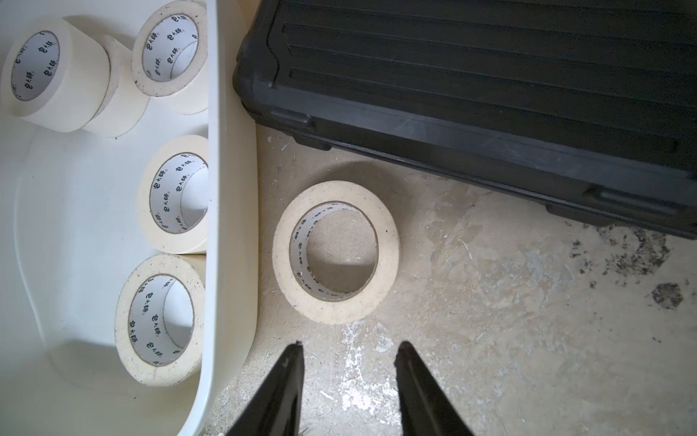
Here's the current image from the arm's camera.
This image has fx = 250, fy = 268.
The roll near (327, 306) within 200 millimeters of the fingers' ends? yes
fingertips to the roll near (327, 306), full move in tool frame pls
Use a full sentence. The hand-frame displacement from the fingertips to the roll near (327, 306) is 0.017 meters left, 0.066 meters down and 0.090 meters forward.
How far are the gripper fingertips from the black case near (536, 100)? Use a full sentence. The black case near (536, 100) sits 0.174 meters from the gripper's fingertips.
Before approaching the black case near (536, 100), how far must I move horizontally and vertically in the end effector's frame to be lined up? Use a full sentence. In the gripper's own frame, pointing the fingers straight at the black case near (536, 100) calls for a shift of 0.115 meters right and 0.081 meters up.
